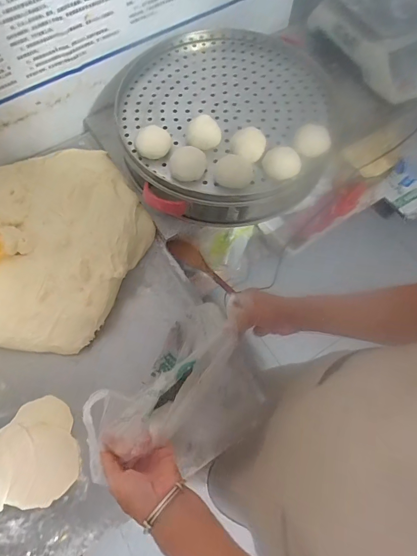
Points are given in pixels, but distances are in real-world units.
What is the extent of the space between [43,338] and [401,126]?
1136 mm

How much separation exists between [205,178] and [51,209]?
0.309 metres

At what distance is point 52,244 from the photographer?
2.061 feet

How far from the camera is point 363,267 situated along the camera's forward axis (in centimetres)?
197.5

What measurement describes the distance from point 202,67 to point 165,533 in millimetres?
870

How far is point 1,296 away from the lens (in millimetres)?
600

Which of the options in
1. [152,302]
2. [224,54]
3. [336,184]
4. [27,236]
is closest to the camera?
[27,236]

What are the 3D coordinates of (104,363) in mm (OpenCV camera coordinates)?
(-207, 167, 668)

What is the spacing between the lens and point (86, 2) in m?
0.609

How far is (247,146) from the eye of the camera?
0.666 m

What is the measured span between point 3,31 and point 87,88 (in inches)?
7.74

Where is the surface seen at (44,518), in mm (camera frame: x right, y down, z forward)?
(-274, 396, 566)

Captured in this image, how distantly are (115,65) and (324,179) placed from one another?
2.367 feet

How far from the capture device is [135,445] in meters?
0.433

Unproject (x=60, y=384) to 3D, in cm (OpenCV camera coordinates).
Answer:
(-28.6, 20.2, 64.4)

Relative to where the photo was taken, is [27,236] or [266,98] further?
[266,98]

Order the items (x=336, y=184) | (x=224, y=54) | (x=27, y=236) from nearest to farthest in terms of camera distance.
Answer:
(x=27, y=236), (x=224, y=54), (x=336, y=184)

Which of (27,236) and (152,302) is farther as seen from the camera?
(152,302)

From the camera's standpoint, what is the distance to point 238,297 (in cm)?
50.0

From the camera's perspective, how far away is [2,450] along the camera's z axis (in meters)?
0.585

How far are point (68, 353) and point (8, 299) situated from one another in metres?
0.150

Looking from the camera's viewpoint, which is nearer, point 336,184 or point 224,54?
point 224,54

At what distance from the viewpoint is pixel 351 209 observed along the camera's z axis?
4.564ft
